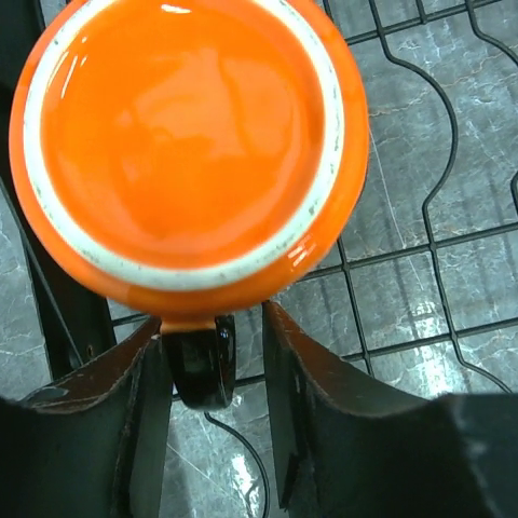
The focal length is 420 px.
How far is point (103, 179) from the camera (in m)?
0.095
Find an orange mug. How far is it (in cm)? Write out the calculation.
Location: (190, 134)
Edges: (30, 56), (326, 253)
Span in pixels = sqrt((326 - 30)^2 + (253 - 56)^2) = 356 px
Physical span ≈ 8.1 cm
Distance from the camera = focal length * physical span / span in pixels = 420 * 8.1 / 356 = 9.6 cm
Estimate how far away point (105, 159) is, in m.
0.095
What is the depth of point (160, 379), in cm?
11.2
